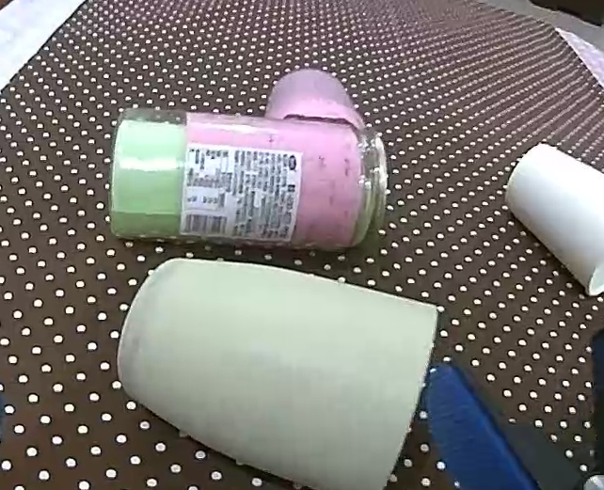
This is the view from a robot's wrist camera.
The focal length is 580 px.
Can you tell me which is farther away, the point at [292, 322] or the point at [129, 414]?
the point at [129, 414]

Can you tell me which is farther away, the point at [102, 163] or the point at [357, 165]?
the point at [102, 163]

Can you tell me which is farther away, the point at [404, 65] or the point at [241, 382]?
the point at [404, 65]

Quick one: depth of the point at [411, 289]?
0.314 m

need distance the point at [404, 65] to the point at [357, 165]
0.289 m

